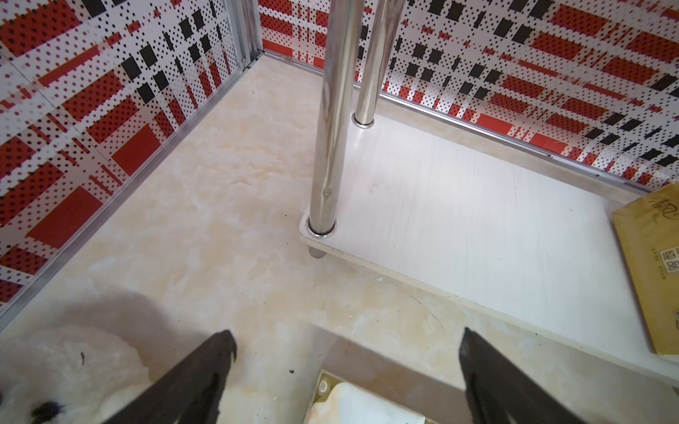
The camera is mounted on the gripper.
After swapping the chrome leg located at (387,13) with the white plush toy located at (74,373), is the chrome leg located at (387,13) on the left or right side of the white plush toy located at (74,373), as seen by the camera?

left

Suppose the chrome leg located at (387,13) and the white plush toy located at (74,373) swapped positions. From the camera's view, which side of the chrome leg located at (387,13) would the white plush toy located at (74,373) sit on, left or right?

right

